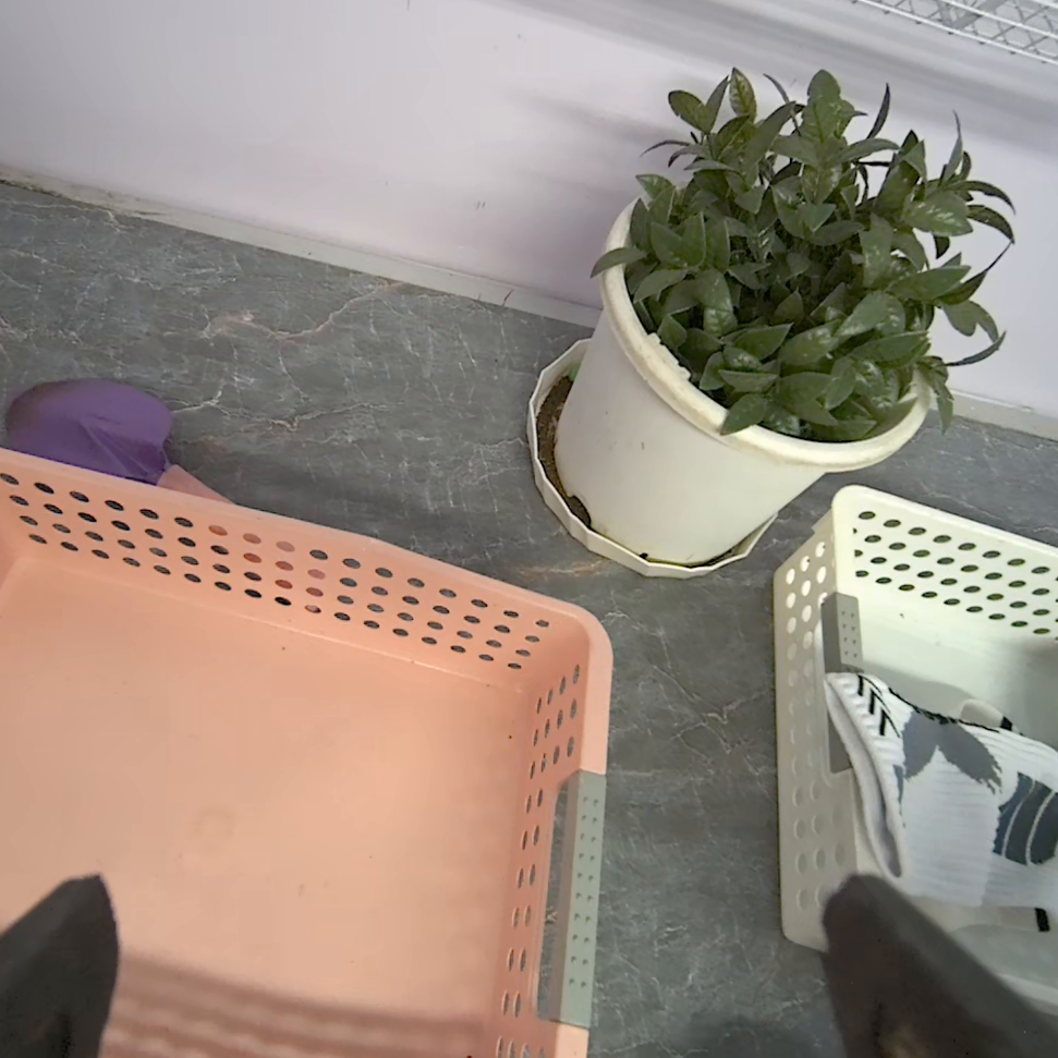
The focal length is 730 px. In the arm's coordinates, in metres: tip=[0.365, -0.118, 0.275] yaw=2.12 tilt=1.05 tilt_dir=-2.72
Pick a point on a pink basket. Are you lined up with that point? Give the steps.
Pink basket: pixel (195, 698)
Spot straight below the gripper: (320, 981)
Offset right in the image ~ -0.070 m
Offset up in the image ~ 0.108 m
Image right, in the arm's axes = (cos(yaw), sin(yaw)) = (cos(2.12), sin(2.12)) = (-0.522, 0.853)
Image up, in the arm's axes = (-sin(yaw), cos(yaw)) = (-0.853, -0.522)
Move = offset right * image right + offset up * image up = -0.070 * (-0.522, 0.853) + 0.108 * (-0.853, -0.522) = (-0.056, -0.116) m
Goal = tip + move = (0.365, -0.118) + (-0.056, -0.116) = (0.309, -0.234) m
Length of the move = sqrt((-0.056)**2 + (-0.116)**2) = 0.129 m
Lined up (within 0.02 m)? 0.129 >= 0.02, so no
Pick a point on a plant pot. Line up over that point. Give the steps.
Plant pot: pixel (675, 485)
Spot straight below the gripper: (320, 981)
Offset right in the image ~ 0.152 m
Offset up in the image ~ 0.198 m
Image right, in the arm's axes = (cos(yaw), sin(yaw)) = (cos(2.12), sin(2.12)) = (-0.522, 0.853)
Image up, in the arm's axes = (-sin(yaw), cos(yaw)) = (-0.853, -0.522)
Move = offset right * image right + offset up * image up = 0.152 * (-0.522, 0.853) + 0.198 * (-0.853, -0.522) = (-0.248, 0.026) m
Goal = tip + move = (0.365, -0.118) + (-0.248, 0.026) = (0.117, -0.092) m
Length of the move = sqrt((-0.248)**2 + 0.026**2) = 0.249 m
Lined up already (within 0.02 m)? 0.249 >= 0.02, so no
